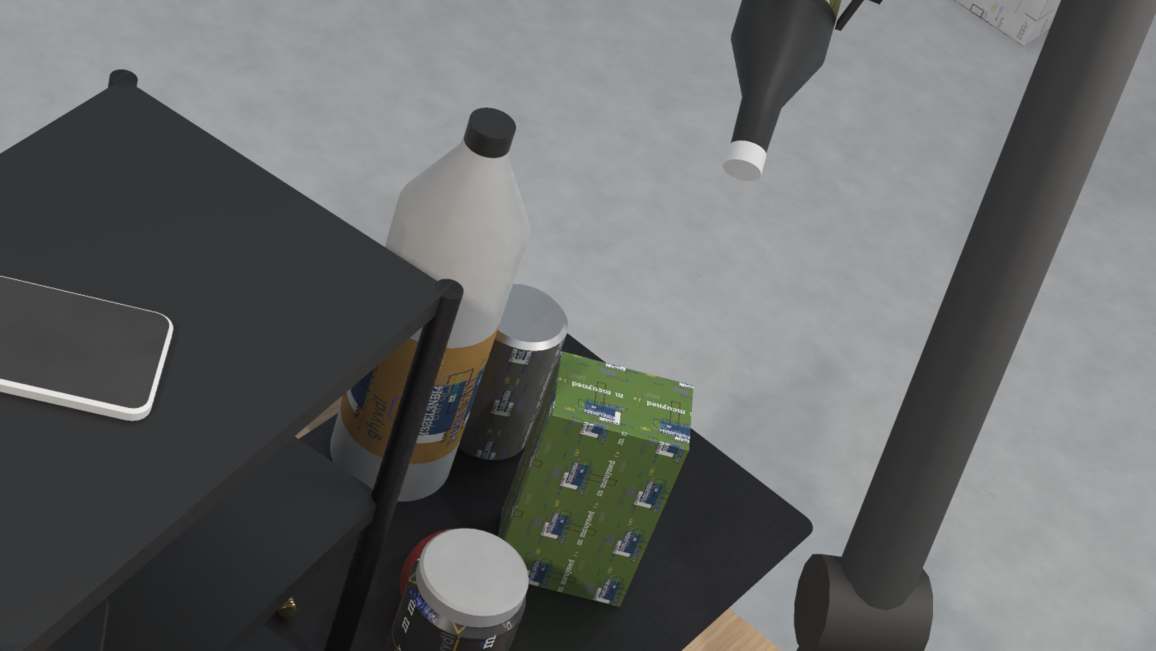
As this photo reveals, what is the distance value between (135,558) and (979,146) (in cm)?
288.7

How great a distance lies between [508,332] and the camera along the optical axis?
152.9 cm

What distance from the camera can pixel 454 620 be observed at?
51.85 inches

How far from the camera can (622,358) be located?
3115mm

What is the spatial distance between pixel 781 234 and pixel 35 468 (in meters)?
2.462

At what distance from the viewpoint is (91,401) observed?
1054 millimetres

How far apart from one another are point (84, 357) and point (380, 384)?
0.430 m

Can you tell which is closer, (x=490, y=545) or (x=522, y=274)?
(x=490, y=545)

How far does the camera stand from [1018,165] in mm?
1228

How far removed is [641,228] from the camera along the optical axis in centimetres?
333.2

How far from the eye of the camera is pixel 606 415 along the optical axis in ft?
4.703

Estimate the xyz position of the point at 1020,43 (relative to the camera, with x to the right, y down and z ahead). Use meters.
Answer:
(0.797, -0.508, 3.988)

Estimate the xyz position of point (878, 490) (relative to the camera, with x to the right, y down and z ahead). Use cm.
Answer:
(18.4, 10.1, 135.1)

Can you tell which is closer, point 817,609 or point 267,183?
point 267,183

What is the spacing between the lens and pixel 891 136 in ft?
12.069

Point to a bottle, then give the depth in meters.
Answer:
(773,69), 1.703 meters

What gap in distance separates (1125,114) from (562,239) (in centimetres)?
121.4

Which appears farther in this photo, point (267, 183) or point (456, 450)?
point (456, 450)
